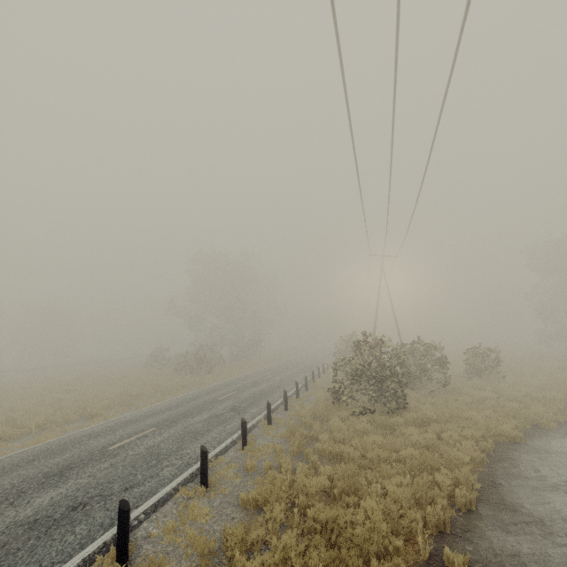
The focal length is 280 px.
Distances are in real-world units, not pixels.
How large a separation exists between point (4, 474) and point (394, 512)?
10.6m

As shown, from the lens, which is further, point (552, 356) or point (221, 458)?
point (552, 356)

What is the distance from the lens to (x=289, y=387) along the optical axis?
19.9 m

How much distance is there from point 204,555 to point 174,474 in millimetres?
3390

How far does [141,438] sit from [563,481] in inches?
518

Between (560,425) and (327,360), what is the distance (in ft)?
91.6

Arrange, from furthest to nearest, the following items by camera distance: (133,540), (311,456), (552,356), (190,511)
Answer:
(552,356) → (311,456) → (190,511) → (133,540)

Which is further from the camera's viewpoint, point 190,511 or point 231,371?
point 231,371

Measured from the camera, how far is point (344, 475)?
24.4ft

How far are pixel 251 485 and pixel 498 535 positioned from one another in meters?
5.47

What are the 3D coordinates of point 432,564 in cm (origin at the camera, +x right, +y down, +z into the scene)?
(262, 493, 497)

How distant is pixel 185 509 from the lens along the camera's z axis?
639 cm

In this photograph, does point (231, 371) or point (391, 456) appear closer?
point (391, 456)

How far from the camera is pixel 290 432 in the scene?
10414mm

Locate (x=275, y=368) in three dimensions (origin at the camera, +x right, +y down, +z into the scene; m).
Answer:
(-0.84, 9.38, 31.44)

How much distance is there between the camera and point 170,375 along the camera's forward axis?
94.2 feet

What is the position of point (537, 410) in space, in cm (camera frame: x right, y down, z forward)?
(1069, 535, 1194)

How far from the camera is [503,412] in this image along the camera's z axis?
1154cm

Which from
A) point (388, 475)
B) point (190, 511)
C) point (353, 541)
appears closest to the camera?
point (353, 541)
